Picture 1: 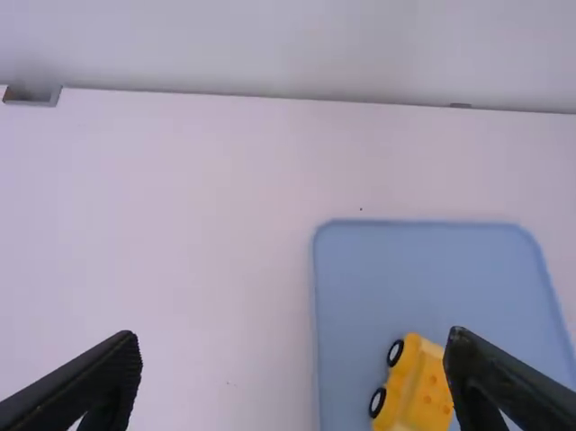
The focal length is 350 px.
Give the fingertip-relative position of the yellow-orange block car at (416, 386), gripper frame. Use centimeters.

right: 10.6 centimeters, down: 18.3 centimeters, forward: 13.4 centimeters

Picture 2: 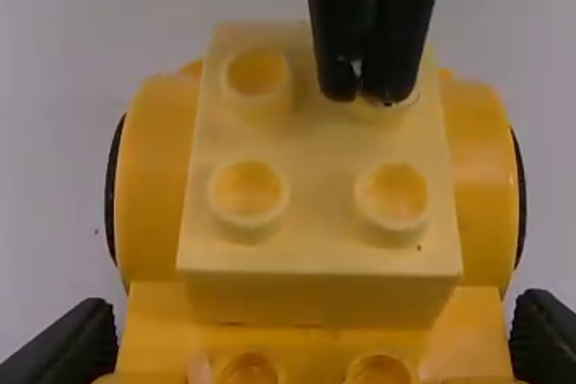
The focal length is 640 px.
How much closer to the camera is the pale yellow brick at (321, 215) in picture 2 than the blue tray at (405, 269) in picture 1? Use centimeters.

32.1 centimeters

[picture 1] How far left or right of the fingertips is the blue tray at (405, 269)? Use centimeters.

right: 12.8 centimeters

